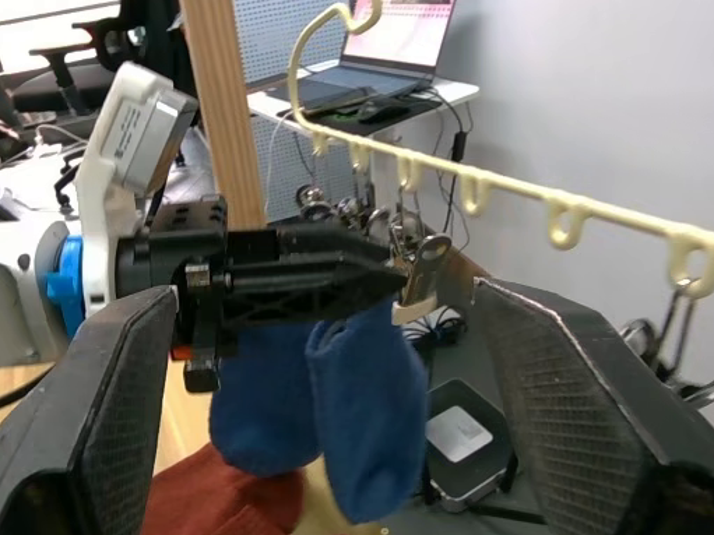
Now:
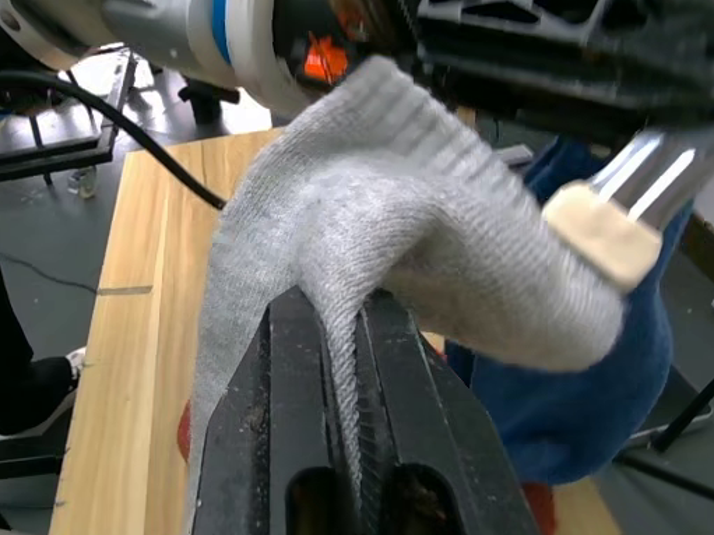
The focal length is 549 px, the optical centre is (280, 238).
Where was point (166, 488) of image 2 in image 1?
out of view
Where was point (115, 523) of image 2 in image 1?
out of view
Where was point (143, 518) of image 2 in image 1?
out of view
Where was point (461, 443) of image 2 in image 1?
on the gripper
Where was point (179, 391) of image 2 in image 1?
out of view
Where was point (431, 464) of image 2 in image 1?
on the gripper
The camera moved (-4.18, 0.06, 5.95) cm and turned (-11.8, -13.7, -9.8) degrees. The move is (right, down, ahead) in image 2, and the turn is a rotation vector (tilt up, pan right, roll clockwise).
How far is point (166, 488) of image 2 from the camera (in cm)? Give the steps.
Match in image 1: out of view, so can't triangulate
Estimated depth ≈ 32.2 cm
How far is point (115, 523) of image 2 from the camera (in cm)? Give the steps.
Match in image 1: out of view, so can't triangulate
Estimated depth ≈ 31.0 cm
